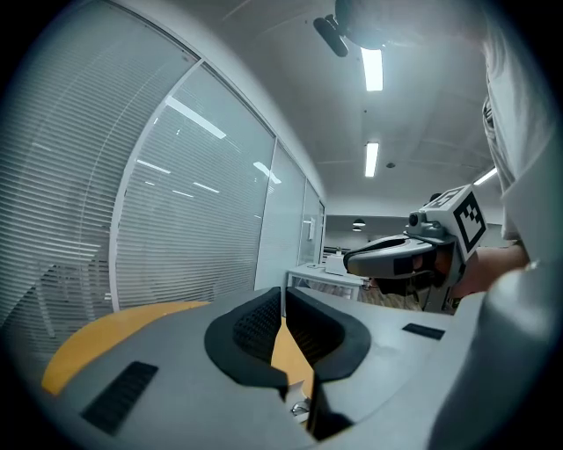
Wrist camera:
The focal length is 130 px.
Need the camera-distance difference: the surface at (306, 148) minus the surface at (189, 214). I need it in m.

By about 1.71 m.

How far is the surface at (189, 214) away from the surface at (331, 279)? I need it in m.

Somewhere around 1.68 m.

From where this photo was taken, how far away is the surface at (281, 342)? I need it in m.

Estimated at 0.47 m.

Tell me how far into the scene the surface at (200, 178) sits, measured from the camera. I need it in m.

About 0.76 m.

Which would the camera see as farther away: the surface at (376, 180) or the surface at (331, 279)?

The surface at (376, 180), by depth.

